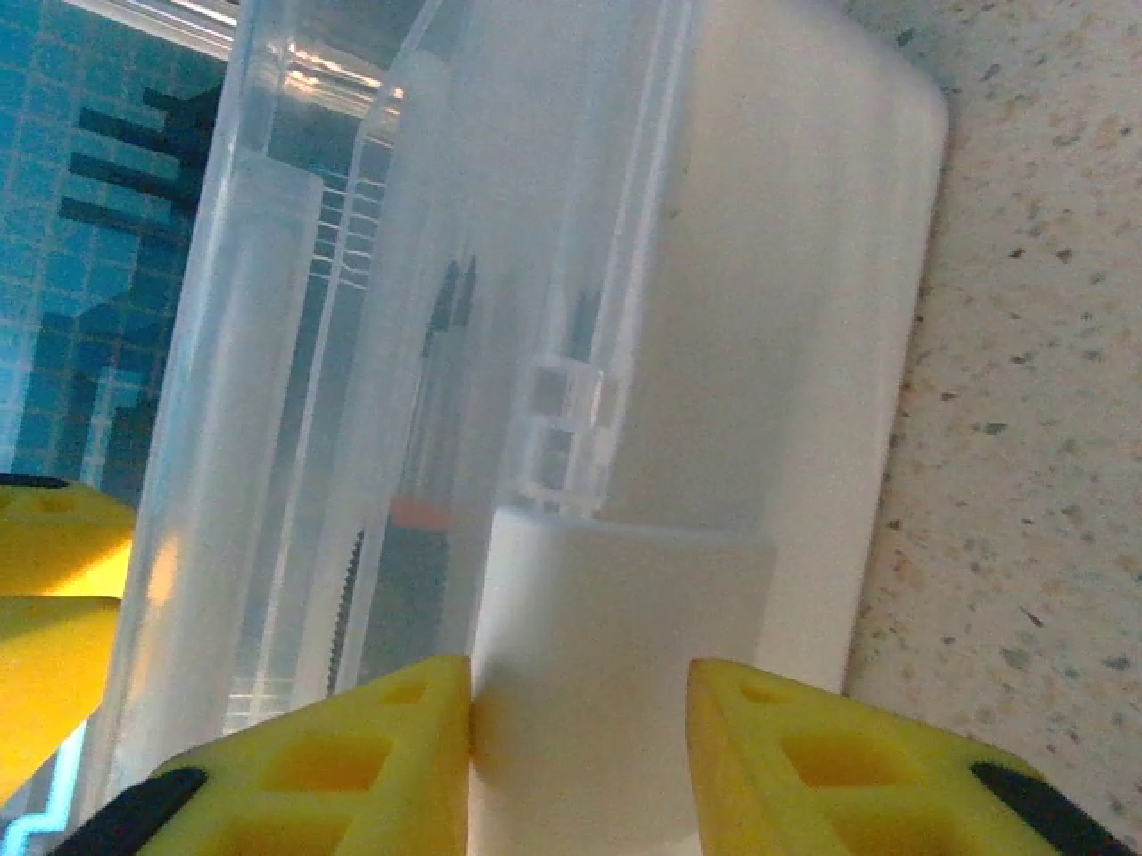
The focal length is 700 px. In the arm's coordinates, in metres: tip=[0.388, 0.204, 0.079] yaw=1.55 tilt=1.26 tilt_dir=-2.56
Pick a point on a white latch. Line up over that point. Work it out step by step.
White latch: at (623, 607)
Spot straight below the gripper: (584, 694)
Gap right in the image ≈ 0.004 m
Gap up in the image ≈ 0.012 m
Image right, in the arm's axes = (cos(yaw), sin(yaw)) = (cos(1.55), sin(1.55)) = (0.021, 1.000)
Image up, in the arm's axes = (-sin(yaw), cos(yaw)) = (-1.000, 0.021)
Move = gap right × image right + gap up × image up = 0.004 × (0.021, 1.000) + 0.012 × (-1.000, 0.021) = (-0.012, 0.004) m
Target = tip + move = (0.388, 0.204) + (-0.012, 0.004) = (0.376, 0.208) m
Length of the move = √((-0.012)² + 0.004²) = 0.013 m
Lined up before the move (within 0.02 m)? 0.013 < 0.02, so yes
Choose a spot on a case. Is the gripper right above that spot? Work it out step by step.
Case: at (748, 266)
Spot straight below the gripper: (584, 694)
Gap right in the image ≈ 0.023 m
Gap up in the image ≈ 0.061 m
Image right, in the arm's axes = (cos(yaw), sin(yaw)) = (cos(1.55), sin(1.55)) = (0.021, 1.000)
Image up, in the arm's axes = (-sin(yaw), cos(yaw)) = (-1.000, 0.021)
Move = gap right × image right + gap up × image up = 0.023 × (0.021, 1.000) + 0.061 × (-1.000, 0.021) = (-0.061, 0.024) m
Target = tip + move = (0.388, 0.204) + (-0.061, 0.024) = (0.327, 0.228) m
Length of the move = √((-0.061)² + 0.024²) = 0.066 m
Lined up (within 0.02 m)? 0.066 ≥ 0.02, so no
